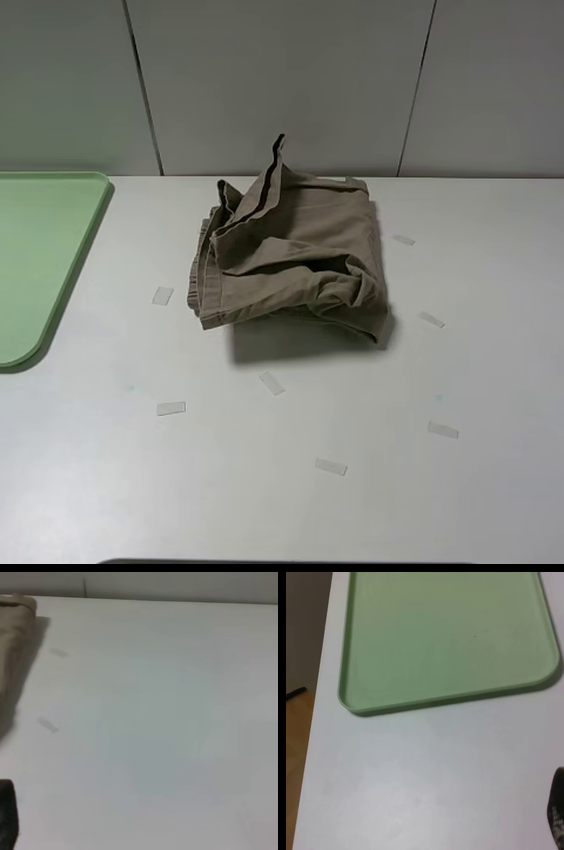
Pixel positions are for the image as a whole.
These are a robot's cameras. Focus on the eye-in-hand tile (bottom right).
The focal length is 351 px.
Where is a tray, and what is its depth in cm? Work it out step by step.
Pixel: (443, 630)
Endpoints: (343, 644), (557, 644)
Size in pixels = 557 − 343 = 214 px
Physical size ≈ 25.7 cm
Distance from the camera = focal length × physical size ÷ size in pixels = 351 × 25.7 ÷ 214 = 42.2 cm
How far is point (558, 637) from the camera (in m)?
0.386
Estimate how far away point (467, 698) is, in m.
0.383
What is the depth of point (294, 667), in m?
1.168
